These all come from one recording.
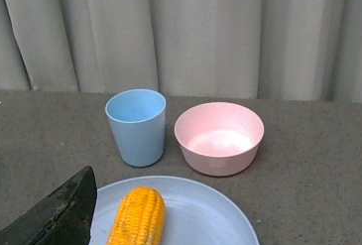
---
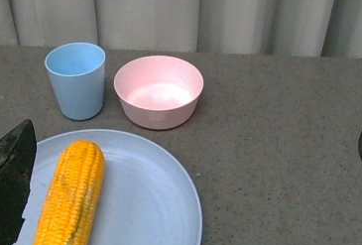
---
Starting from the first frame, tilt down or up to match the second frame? down
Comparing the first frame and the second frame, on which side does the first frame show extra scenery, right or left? left
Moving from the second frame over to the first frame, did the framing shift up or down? up
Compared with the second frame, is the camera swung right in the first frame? no
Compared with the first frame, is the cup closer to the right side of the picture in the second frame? no
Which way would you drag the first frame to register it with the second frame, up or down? up
